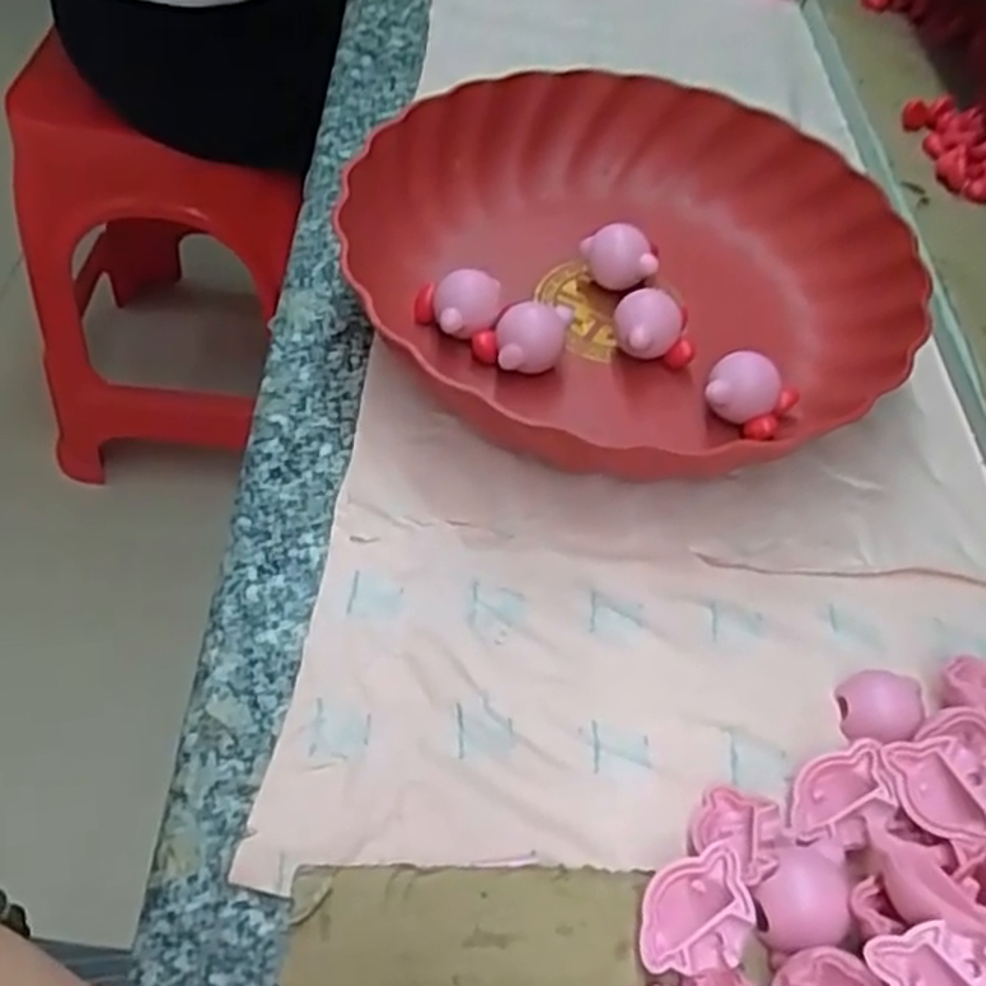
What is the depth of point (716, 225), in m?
0.386
